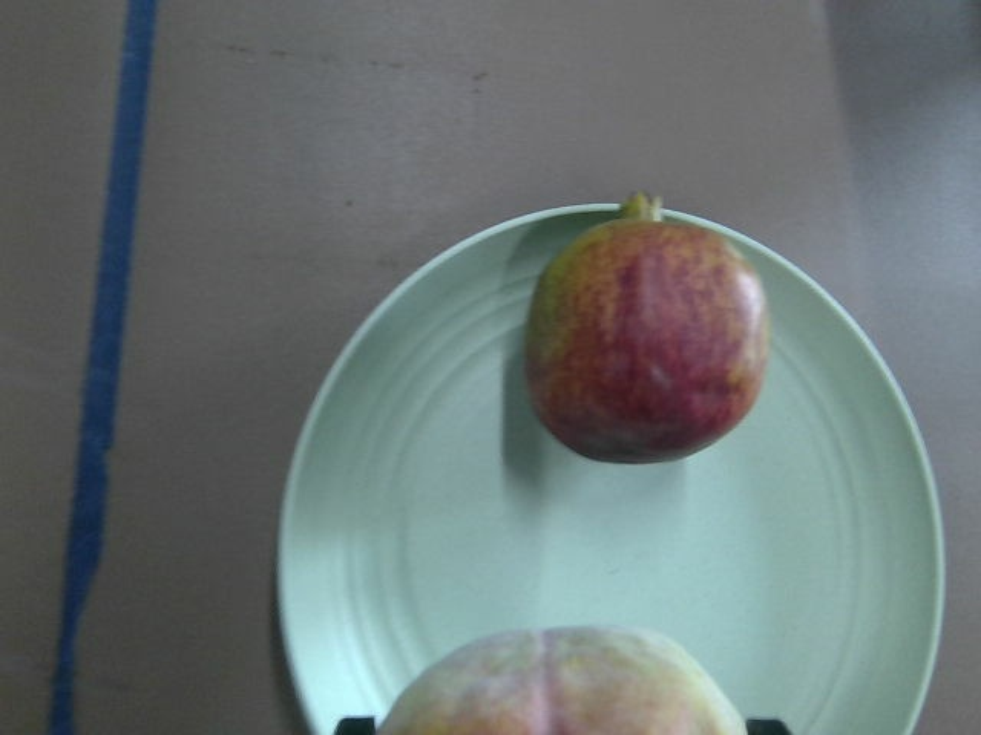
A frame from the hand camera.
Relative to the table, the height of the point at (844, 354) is 2.5cm.
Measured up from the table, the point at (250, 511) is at 0.0cm.
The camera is 24.9cm above the table.
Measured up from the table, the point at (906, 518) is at 2.4cm.
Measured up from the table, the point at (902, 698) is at 2.6cm.
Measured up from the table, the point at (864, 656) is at 1.8cm.
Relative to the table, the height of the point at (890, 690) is 2.4cm.
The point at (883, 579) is 1.9cm above the table.
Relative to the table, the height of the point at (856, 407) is 2.1cm.
